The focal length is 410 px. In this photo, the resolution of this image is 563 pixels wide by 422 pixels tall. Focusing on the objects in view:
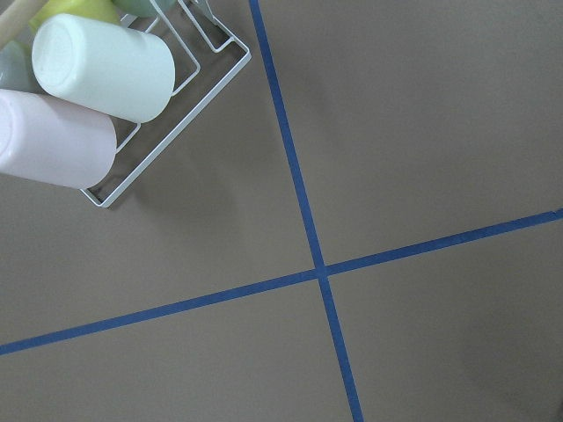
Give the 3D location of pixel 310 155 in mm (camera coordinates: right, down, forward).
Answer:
(29, -60, 423)

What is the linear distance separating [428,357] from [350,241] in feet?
0.441

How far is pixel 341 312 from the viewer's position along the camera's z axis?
40.7 centimetres

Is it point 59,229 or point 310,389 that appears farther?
point 59,229

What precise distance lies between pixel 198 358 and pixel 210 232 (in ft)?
0.421

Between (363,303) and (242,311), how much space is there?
0.122 m

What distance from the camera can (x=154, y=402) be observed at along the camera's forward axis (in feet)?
1.365

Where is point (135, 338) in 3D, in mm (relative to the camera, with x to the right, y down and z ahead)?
(-152, 130, 423)

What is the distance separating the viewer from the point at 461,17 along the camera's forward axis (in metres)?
0.422

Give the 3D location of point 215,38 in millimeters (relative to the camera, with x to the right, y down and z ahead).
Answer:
(-71, -188, 439)

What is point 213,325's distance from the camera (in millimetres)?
417

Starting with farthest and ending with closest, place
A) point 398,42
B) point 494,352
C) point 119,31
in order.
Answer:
point 398,42, point 494,352, point 119,31

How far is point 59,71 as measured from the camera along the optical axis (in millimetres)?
284

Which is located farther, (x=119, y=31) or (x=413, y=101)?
(x=413, y=101)

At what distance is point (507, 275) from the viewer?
15.60 inches

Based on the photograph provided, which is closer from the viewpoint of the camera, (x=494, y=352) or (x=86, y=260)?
(x=494, y=352)

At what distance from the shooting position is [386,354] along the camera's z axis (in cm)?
40.0

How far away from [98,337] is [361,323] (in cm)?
27.3

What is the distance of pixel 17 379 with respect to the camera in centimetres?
43.1

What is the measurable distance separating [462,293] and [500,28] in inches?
10.73

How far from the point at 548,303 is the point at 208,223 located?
342 millimetres

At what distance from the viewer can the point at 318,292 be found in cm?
41.1

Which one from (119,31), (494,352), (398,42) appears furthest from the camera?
(398,42)
